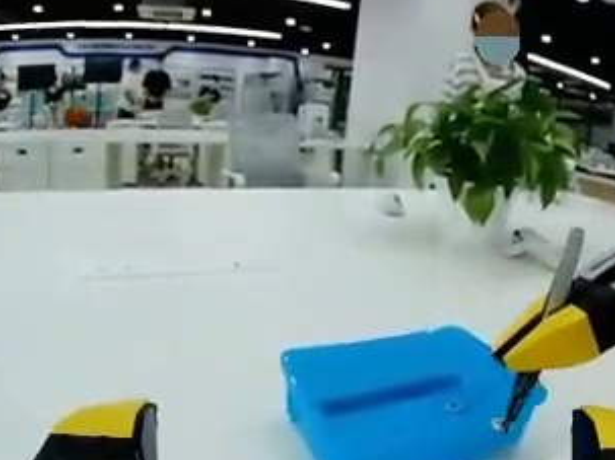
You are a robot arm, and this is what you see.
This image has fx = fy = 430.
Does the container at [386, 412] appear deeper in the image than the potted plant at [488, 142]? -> No.
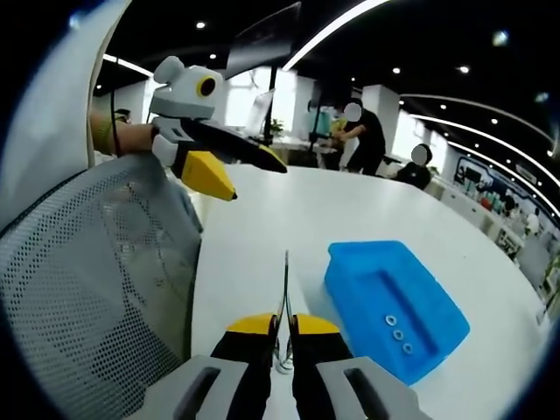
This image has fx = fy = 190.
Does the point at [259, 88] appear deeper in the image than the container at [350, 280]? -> Yes.
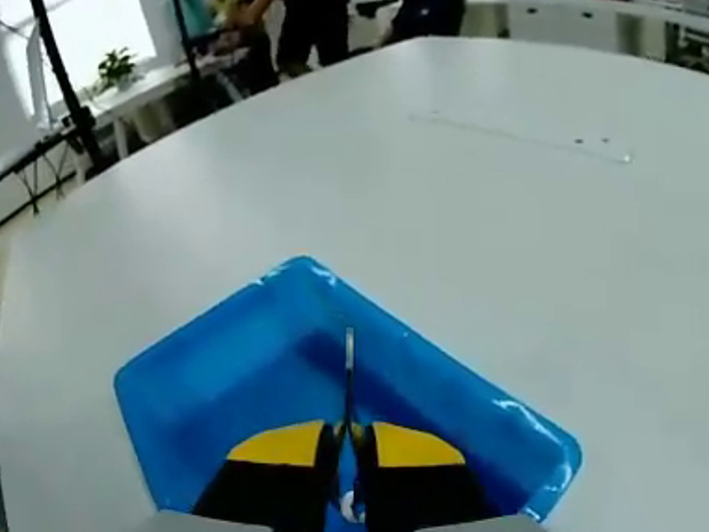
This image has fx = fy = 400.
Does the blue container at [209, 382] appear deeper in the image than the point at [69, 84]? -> No.
